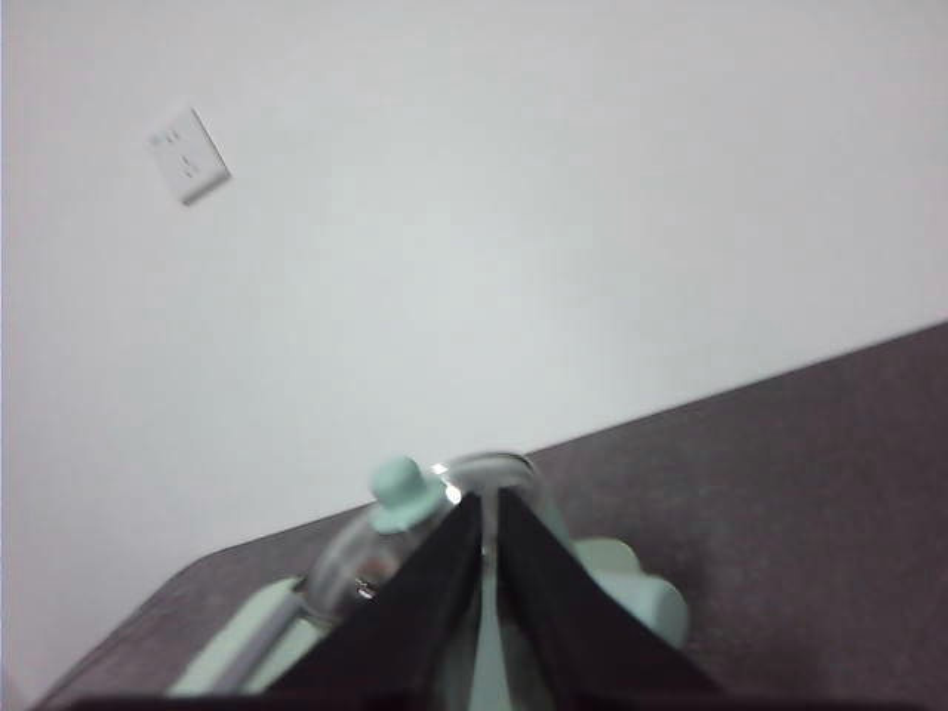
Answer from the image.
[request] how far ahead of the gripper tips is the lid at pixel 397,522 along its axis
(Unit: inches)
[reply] Approx. 8.6 inches
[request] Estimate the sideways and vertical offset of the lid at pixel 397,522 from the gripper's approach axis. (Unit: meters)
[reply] Left: 0.051 meters / down: 0.157 meters
